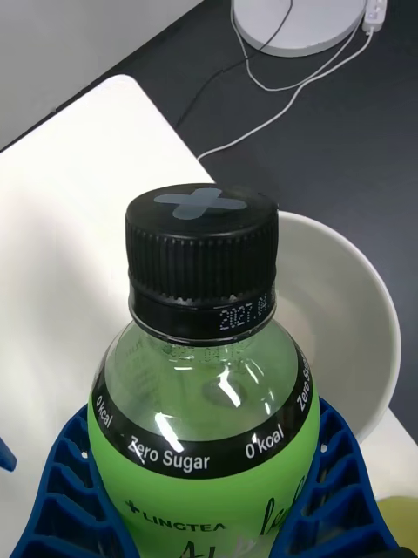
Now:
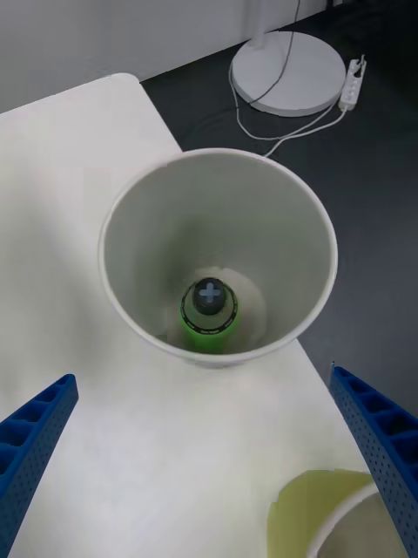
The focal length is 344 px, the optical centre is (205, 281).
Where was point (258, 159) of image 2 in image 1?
[291, 215]
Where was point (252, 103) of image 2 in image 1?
[262, 48]
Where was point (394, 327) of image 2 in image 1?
out of view
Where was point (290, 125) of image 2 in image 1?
[309, 65]
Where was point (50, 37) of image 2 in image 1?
[35, 26]
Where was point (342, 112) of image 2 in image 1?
[368, 36]
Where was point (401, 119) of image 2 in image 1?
out of view
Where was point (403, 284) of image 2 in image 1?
out of view
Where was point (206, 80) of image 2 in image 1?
[207, 32]
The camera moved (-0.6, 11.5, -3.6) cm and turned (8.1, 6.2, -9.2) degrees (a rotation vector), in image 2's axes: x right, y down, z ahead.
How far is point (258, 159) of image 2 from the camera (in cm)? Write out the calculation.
Same point in image 1: (291, 215)
Lens distortion: small
Corrected for the turn = (291, 215) rotated by (-8.1, -6.2, 9.2) degrees = (257, 276)
Disparity in y = 276 - 159 = 117 px
Pixels from centre = 276 - 281 = -5 px
Depth = (focal length * move down - pixels from centre * move ahead) / disparity = (344 * 11.5 - (-5) * (-3.6)) / 117 = (3956 - 18) / 117 = 3938 / 117 = 33.7 cm
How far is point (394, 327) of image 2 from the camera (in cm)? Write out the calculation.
Same point in image 1: out of view, so can't triangulate
Depth by eye ≈ 121.9 cm
